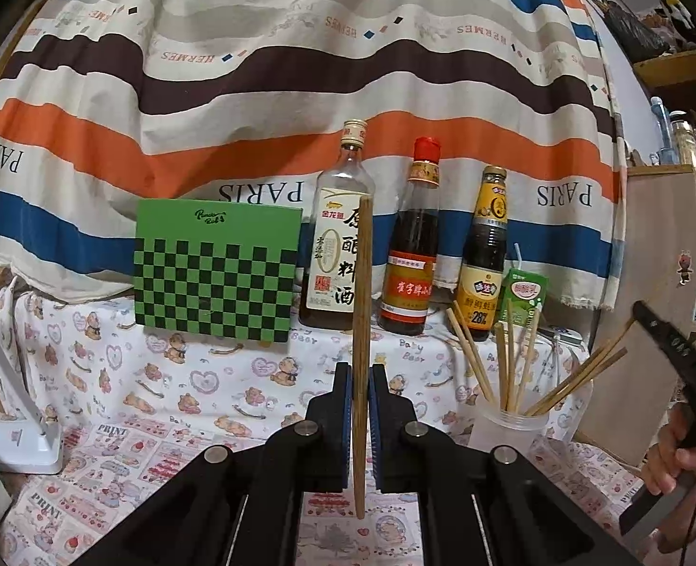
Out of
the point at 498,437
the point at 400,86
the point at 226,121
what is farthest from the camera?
the point at 400,86

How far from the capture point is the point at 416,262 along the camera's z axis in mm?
345

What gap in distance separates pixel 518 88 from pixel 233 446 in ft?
2.18

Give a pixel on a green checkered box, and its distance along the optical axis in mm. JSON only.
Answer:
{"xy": [216, 269], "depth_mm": 257}

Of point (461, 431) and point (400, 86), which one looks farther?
point (461, 431)

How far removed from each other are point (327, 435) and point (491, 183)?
385 mm

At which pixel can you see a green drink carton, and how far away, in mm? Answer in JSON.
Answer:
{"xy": [523, 298], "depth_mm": 375}

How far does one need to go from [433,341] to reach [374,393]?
270 millimetres

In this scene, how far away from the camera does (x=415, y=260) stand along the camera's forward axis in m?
0.34

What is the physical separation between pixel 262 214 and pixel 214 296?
0.09 meters

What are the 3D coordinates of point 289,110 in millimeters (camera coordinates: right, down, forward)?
(-77, -224, 326)

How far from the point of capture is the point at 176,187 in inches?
11.97

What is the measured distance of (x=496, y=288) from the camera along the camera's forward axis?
35.6 cm

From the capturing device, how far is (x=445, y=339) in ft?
1.17

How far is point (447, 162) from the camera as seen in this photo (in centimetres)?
37.2

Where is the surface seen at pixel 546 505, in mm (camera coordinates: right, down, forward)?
(45, 50, 39)

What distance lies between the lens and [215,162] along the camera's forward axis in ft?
1.03

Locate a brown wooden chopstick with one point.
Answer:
(362, 312)

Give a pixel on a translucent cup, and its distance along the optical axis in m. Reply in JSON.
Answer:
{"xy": [507, 428], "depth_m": 0.248}

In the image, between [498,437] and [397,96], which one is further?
[397,96]

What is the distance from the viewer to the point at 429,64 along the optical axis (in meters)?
0.34
